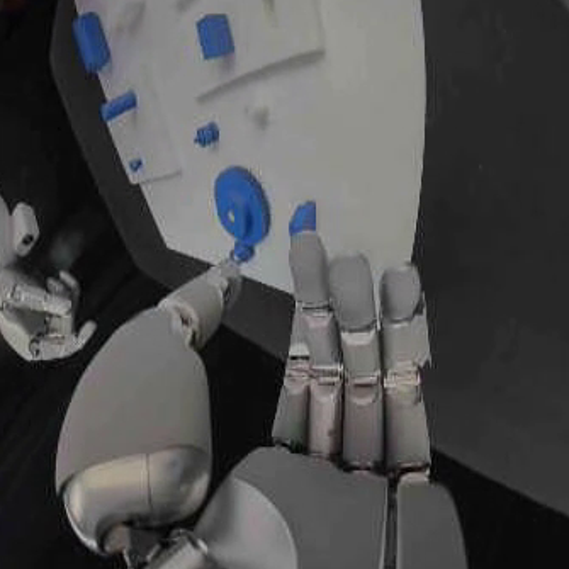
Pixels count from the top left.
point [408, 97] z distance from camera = 9.9 cm.
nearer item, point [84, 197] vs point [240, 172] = Point [240, 172].
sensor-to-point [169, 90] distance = 17.8 cm.
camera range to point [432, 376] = 18.4 cm.
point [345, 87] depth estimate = 11.3 cm.
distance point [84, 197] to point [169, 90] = 100.2 cm.
